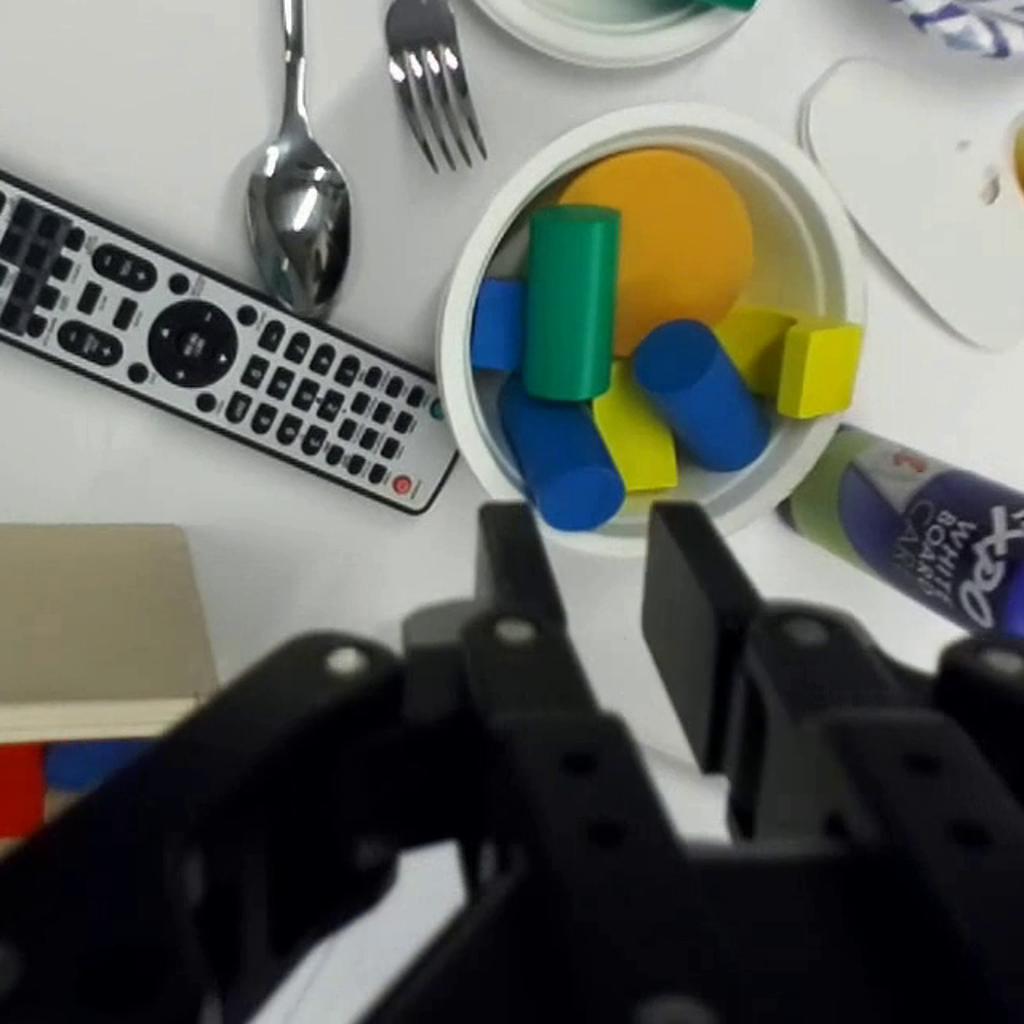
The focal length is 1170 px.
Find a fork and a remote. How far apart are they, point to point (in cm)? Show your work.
Fork: at (428, 69), depth ≈ 40.7 cm
Remote: at (2, 258), depth ≈ 37.8 cm
Offset across the image ≈ 15.5 cm
Depth offset = 40.7 − 37.8 = 2.9 cm
Straight-line distance = √(offset across the image² + depth offset²) = √(15.5² + 2.9²) = 15.8 cm
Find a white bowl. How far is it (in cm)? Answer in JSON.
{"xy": [805, 242], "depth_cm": 40.2}
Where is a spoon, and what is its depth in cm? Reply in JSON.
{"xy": [300, 210], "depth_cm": 39.5}
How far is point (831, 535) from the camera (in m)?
0.462
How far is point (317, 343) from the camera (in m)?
0.409
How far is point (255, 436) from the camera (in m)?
0.412
